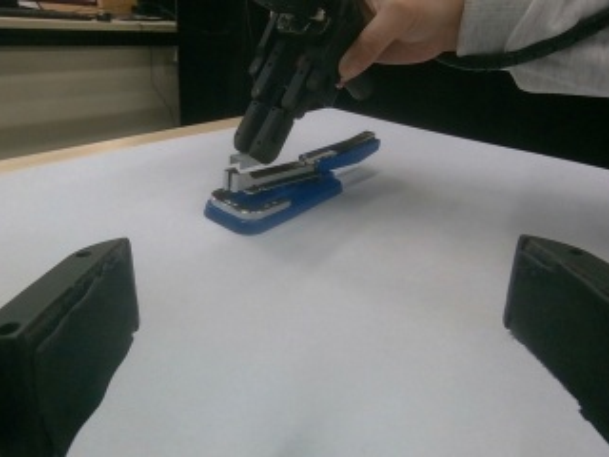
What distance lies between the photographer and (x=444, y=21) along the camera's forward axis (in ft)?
1.07

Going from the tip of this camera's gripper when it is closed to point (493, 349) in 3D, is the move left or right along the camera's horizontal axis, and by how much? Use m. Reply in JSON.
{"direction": "right", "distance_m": 0.100}

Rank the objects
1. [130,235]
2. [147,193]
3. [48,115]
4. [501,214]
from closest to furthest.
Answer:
[130,235] → [147,193] → [501,214] → [48,115]

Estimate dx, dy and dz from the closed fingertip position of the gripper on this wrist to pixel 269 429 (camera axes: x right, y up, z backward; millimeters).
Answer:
(-17, -75, -56)

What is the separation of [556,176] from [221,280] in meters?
0.45

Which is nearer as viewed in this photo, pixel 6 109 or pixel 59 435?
pixel 59 435

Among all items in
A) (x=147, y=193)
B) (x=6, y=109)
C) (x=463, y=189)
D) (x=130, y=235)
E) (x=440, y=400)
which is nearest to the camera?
(x=440, y=400)

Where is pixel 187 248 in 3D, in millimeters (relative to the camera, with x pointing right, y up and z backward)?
(-81, -14, -283)

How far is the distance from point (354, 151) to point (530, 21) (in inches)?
6.84

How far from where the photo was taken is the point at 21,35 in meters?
1.32

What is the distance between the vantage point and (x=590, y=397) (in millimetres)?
76

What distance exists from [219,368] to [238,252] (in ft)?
0.34

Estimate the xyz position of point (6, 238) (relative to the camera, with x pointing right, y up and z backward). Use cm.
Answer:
(-20.2, -0.7, -26.7)

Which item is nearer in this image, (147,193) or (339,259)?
(339,259)

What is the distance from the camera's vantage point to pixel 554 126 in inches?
29.44

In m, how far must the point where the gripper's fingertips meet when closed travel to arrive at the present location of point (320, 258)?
0.18

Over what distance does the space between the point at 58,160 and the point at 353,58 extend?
0.32 meters

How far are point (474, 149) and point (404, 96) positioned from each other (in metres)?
0.33

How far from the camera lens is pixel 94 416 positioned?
163mm

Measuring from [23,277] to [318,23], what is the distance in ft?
0.84

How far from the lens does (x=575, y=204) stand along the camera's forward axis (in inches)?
17.23

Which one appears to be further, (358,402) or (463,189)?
(463,189)

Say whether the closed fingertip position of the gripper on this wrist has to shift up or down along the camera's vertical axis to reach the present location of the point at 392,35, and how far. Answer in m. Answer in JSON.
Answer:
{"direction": "up", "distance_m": 0.152}

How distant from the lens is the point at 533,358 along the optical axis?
22.6 centimetres

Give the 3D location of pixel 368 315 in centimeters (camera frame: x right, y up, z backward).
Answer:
(3.7, -5.0, -24.2)

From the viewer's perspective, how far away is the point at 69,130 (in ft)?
5.05

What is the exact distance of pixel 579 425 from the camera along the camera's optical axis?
0.627 feet
